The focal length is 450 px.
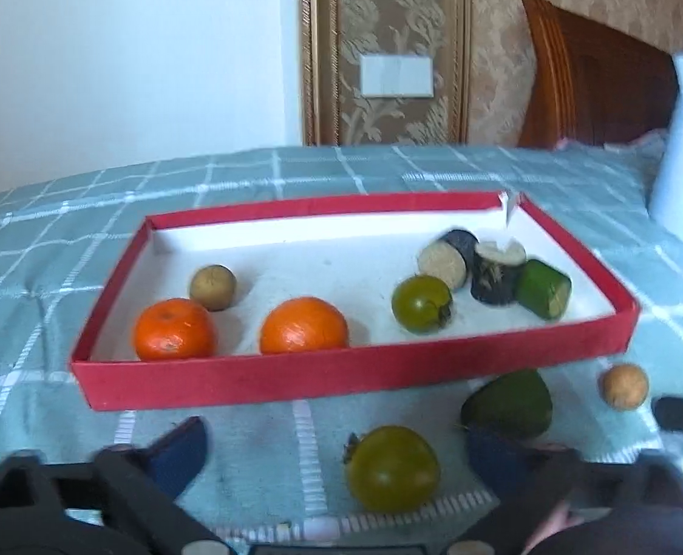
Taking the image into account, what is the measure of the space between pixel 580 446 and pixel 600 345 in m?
0.072

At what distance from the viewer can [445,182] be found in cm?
51.3

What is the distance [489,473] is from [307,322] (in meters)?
0.111

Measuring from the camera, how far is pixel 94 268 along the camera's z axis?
33.7 cm

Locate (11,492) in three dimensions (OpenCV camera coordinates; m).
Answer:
(-0.071, 0.044, 0.069)

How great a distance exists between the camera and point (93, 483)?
0.078 metres

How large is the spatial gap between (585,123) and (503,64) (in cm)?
27.6

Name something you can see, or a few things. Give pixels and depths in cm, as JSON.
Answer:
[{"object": "dark green cut fruit", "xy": [509, 403], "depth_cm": 17.8}, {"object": "red box", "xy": [351, 374], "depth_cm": 20.5}, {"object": "green round fruit", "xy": [420, 305], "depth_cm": 24.3}, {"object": "tan ball fruit", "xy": [623, 386], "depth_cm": 19.1}]

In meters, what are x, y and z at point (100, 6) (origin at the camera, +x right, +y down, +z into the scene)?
(-0.452, -0.527, 0.657)

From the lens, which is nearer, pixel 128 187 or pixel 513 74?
pixel 128 187

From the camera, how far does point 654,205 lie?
45.3 cm

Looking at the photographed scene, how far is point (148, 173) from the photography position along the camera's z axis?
576 millimetres

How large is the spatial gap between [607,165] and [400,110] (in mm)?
445

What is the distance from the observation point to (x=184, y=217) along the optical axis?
0.345 metres

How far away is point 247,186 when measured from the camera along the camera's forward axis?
0.505 metres

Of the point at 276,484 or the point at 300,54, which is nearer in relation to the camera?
the point at 276,484

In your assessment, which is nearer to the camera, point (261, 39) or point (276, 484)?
point (276, 484)

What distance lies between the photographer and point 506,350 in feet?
0.693
